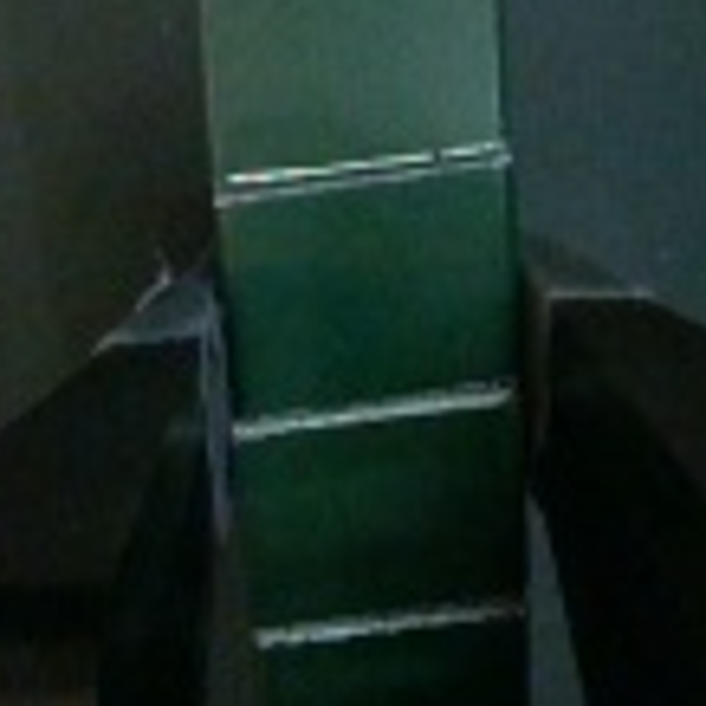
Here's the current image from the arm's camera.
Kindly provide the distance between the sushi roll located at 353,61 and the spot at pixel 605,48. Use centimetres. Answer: 11.6
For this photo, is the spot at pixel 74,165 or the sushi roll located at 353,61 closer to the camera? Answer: sushi roll located at 353,61
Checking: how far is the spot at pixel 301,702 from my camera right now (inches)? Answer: 4.7
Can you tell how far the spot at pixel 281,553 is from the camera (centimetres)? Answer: 11.6
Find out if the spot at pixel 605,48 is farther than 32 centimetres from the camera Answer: No.
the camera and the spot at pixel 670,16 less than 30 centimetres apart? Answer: Yes.
